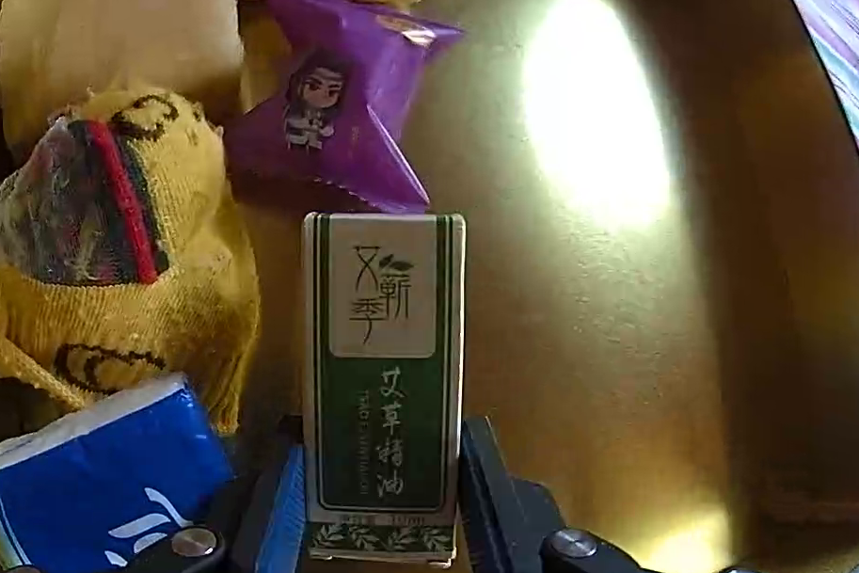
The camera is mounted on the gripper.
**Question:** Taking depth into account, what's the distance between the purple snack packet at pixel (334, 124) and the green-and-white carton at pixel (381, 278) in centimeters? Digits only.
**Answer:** 4.2

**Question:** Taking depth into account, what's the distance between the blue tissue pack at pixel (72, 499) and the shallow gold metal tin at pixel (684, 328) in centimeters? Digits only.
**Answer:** 19.1

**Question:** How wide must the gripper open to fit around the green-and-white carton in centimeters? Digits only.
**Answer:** 3.0

